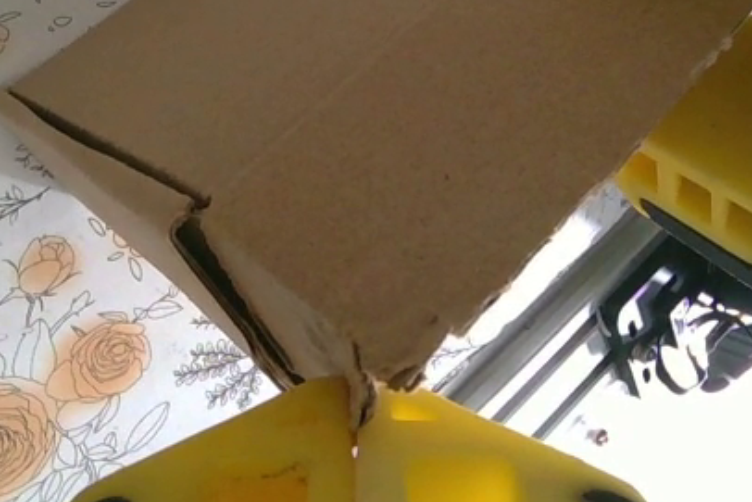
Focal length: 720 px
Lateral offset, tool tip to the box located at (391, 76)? 5 mm right
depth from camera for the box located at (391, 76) 104 mm
